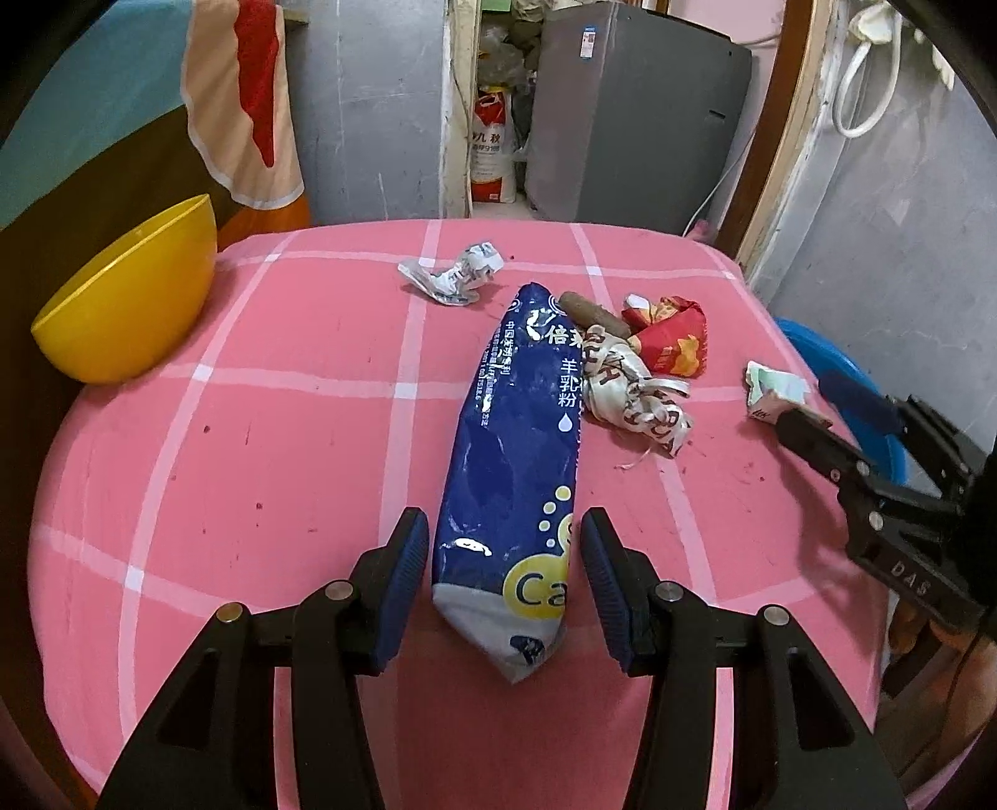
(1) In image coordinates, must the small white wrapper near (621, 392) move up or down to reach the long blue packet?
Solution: down
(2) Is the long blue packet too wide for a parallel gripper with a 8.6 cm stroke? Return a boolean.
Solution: false
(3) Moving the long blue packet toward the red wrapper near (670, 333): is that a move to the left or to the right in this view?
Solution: right
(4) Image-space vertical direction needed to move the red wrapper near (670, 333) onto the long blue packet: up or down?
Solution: down
